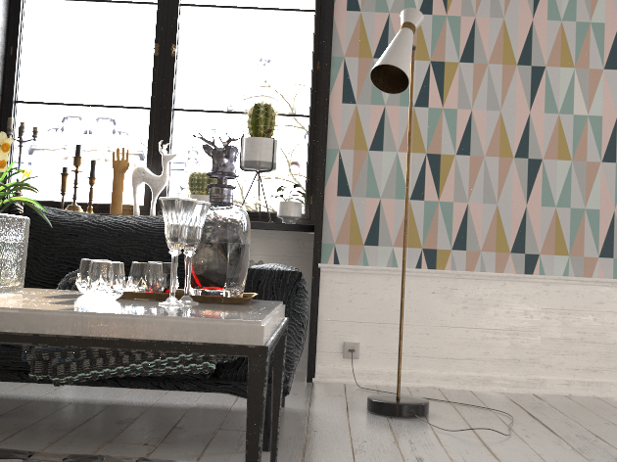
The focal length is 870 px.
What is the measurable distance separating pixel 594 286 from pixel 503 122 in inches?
37.6

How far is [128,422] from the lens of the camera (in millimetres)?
3158

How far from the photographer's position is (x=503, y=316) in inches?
174

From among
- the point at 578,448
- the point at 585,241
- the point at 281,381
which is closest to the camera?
the point at 281,381

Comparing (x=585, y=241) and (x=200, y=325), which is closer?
(x=200, y=325)

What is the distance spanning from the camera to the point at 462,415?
366 cm

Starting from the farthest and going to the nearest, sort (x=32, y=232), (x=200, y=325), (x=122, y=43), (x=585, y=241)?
(x=122, y=43), (x=585, y=241), (x=32, y=232), (x=200, y=325)

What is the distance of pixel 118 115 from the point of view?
35.8 metres

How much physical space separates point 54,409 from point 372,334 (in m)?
1.71

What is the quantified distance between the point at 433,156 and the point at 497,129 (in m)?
0.36

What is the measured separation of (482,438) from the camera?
3.20m

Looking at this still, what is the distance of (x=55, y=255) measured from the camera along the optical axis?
3.34 meters

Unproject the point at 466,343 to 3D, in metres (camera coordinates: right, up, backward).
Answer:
(0.80, -0.57, -4.43)

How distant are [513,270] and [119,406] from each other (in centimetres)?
210

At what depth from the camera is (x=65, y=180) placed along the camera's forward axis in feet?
15.3

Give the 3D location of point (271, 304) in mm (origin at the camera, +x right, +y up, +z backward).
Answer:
(-86, -172, -2042)

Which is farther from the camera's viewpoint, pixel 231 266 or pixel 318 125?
pixel 318 125

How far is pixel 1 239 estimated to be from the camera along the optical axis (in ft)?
6.05

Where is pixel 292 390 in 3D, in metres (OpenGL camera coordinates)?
(-0.08, -0.74, -4.11)

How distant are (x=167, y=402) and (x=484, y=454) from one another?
4.41ft

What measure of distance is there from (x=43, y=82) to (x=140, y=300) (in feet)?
118

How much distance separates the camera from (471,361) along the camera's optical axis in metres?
4.43
